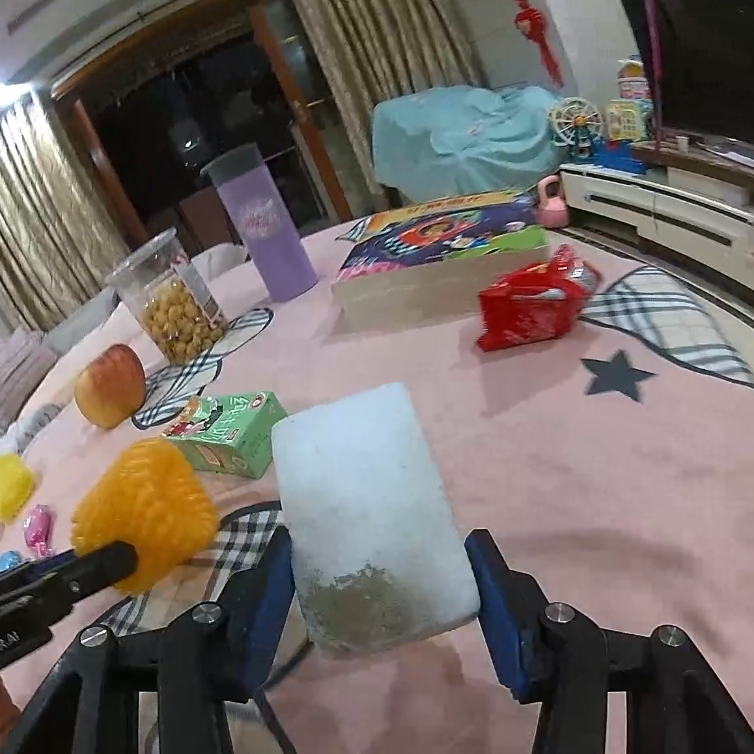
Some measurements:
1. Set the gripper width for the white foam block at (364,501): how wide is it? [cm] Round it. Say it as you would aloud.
Four centimetres
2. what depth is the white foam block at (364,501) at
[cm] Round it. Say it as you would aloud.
Eleven centimetres
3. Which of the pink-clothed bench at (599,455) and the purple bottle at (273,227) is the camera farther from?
The purple bottle
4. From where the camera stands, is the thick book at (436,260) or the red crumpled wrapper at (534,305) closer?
The red crumpled wrapper
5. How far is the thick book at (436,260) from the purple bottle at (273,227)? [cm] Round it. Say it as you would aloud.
Twenty-two centimetres
